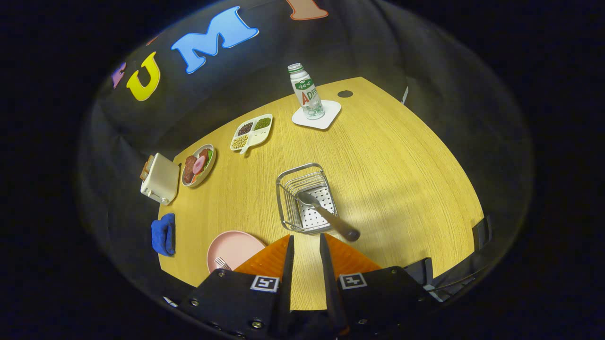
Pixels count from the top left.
Tell me how far it is between the fork at 220,262 and the small bottle at 306,92. I need it in mm.
513

How far apart are the pink plate at 231,246 and pixel 306,115 in real space, point to point (mm)?
435

what is distance of the fork at 220,262 to the camera
I need it in mm.
255

how far away is the wooden table at 401,165 from the camera in this shot
I need it in mm.
264

What distance is pixel 386,250 from the camera at (mm)?
193

